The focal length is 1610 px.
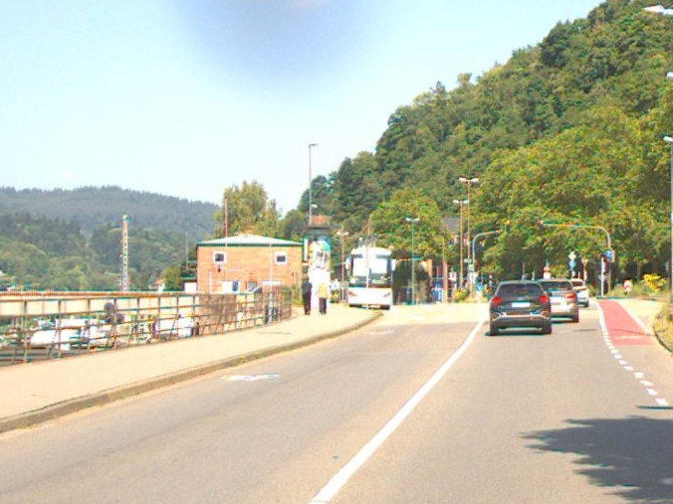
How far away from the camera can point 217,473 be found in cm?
1359

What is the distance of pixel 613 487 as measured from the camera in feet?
38.4

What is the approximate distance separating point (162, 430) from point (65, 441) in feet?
3.68

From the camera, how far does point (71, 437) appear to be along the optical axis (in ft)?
58.7

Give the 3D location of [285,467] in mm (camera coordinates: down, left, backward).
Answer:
(1741, 426, -13760)

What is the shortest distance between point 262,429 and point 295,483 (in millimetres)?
5190

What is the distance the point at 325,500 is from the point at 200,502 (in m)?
0.97

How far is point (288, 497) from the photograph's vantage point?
11.7 m

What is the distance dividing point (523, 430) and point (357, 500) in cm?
540

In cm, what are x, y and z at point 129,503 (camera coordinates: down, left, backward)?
(173, 147, -1184)

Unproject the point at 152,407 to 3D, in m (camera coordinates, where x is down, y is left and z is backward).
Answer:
(2.00, 2.44, -22.12)

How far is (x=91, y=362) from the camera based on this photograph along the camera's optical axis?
29988 millimetres

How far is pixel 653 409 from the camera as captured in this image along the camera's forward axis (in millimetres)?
19019

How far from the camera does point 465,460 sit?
13.8 meters

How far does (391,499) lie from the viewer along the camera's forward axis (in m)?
11.5

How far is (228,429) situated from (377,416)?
71.4 inches

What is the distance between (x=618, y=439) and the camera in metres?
15.6

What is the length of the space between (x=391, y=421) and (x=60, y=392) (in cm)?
707
